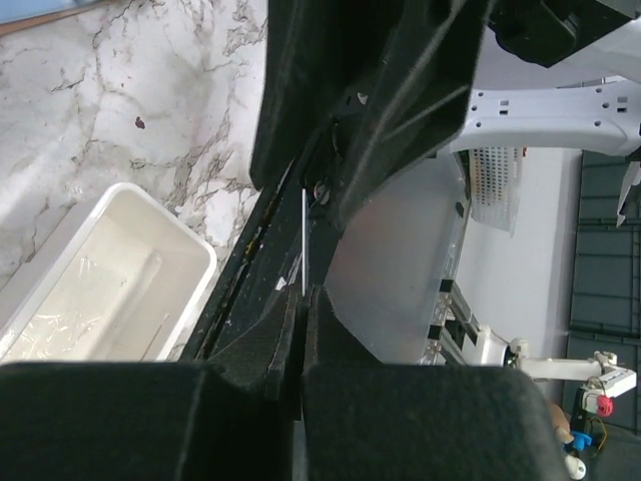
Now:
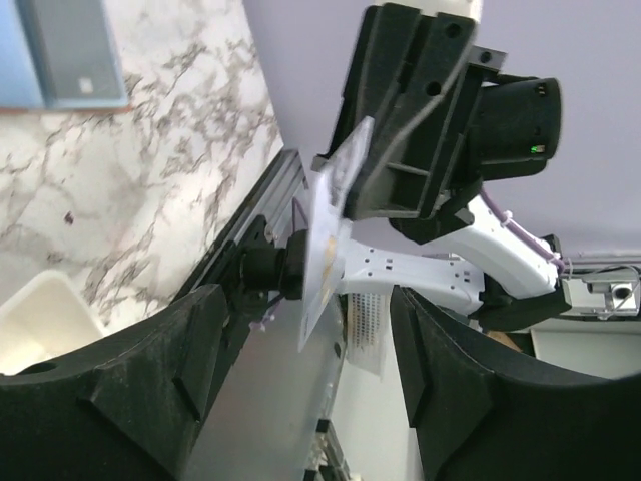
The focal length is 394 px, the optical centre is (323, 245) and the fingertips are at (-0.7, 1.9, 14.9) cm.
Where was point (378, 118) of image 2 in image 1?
out of view
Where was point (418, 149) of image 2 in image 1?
out of view
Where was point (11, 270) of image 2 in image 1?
[102, 182]
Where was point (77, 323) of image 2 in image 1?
[165, 226]
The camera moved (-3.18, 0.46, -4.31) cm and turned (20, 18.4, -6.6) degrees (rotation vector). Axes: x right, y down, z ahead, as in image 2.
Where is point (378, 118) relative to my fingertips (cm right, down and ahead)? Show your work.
In image 1: out of view, so can't triangulate
Depth: about 17.4 cm
Right of the camera = (x - centre x) * depth / focal length = (378 - 323) * 17.4 / 394 = 2.4 cm
Down from the camera = (y - centre y) * depth / focal length = (118 - 245) * 17.4 / 394 = -5.6 cm
Offset = (right, down, depth) - fingertips = (2.4, -5.6, 17.4) - (-0.7, 1.9, 14.9) = (3.1, -7.5, 2.5) cm
Would closing now pinch that exact spot? no
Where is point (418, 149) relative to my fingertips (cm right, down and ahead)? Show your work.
In image 1: out of view, so can't triangulate
Depth: about 20.9 cm
Right of the camera = (x - centre x) * depth / focal length = (418 - 323) * 20.9 / 394 = 5.0 cm
Down from the camera = (y - centre y) * depth / focal length = (149 - 245) * 20.9 / 394 = -5.1 cm
Offset = (right, down, depth) - fingertips = (5.0, -5.1, 20.9) - (-0.7, 1.9, 14.9) = (5.7, -7.0, 6.0) cm
Would closing now pinch that exact spot? no
